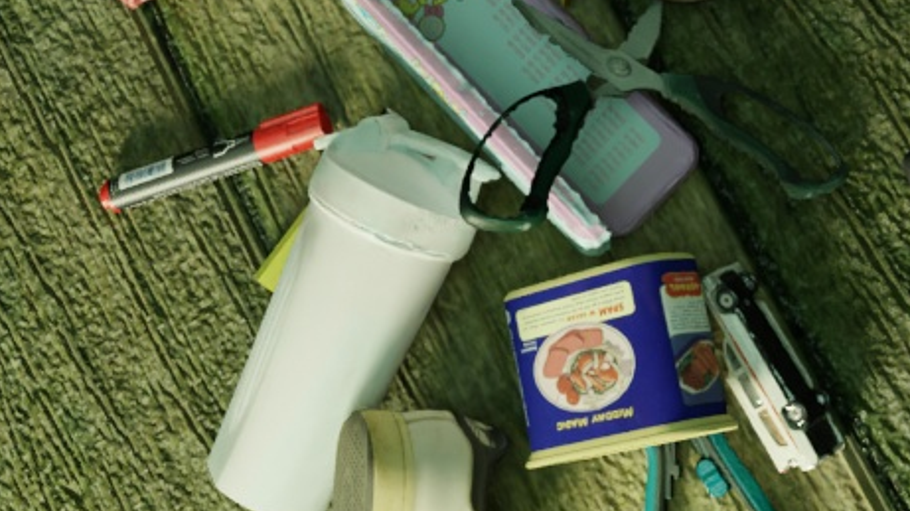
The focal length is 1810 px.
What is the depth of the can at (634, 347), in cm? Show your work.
Opposite edges: (517, 380), (714, 341)
Physical span ≈ 10.5 cm
Apparent span = √((714 - 517)² + (380 - 341)²) = 201 px
Distance from the camera = focal length · physical span / apparent span = 1810 · 10.5 / 201 = 94.6 cm
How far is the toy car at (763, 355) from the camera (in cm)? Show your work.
Opposite edges: (706, 274), (818, 464)
Physical span ≈ 11.6 cm
Apparent span = √((818 - 706)² + (464 - 274)²) = 221 px
Distance from the camera = focal length · physical span / apparent span = 1810 · 11.6 / 221 = 95.0 cm
